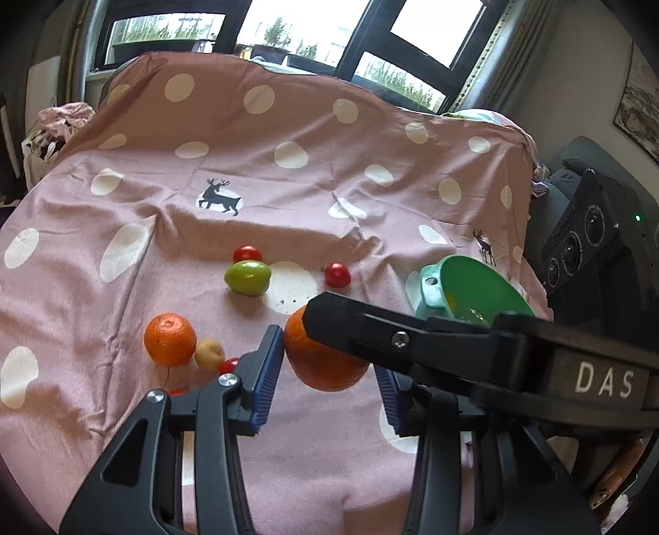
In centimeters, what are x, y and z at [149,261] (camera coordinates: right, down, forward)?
(-17.7, -0.8, 20.0)

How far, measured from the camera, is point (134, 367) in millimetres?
141

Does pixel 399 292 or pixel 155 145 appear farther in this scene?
pixel 155 145

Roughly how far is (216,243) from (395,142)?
19.60 inches

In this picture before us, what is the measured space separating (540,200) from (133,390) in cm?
109.3

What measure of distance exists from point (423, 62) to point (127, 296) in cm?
149.4

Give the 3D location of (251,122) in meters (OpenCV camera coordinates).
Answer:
(-0.164, -0.304, 0.443)

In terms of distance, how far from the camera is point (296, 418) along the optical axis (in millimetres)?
173

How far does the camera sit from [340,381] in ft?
0.339

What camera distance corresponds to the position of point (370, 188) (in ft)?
1.599

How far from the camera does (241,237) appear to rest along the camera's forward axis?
267mm

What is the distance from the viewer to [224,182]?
35.5cm

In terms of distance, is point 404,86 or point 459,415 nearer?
point 459,415

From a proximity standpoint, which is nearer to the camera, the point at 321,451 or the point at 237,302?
the point at 321,451

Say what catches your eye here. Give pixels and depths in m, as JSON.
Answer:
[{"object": "pink spotted cloth", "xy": [288, 194], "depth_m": 0.389}, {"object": "small tan fruit", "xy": [209, 354], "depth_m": 0.165}, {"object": "green fruit", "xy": [247, 278], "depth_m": 0.227}, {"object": "green bowl", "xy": [474, 288], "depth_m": 0.320}]

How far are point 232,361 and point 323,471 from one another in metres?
0.110

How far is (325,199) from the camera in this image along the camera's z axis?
42.0cm

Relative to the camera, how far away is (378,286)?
28.7 centimetres
